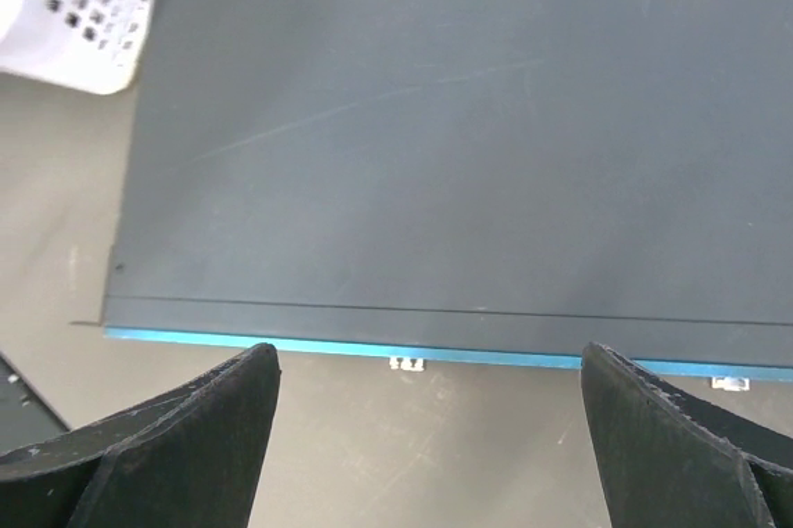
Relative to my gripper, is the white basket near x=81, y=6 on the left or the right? Left.
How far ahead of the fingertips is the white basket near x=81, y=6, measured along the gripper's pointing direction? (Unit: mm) 207 mm.
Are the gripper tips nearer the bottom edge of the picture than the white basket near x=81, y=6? Yes.
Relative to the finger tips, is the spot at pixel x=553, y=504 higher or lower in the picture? Lower.
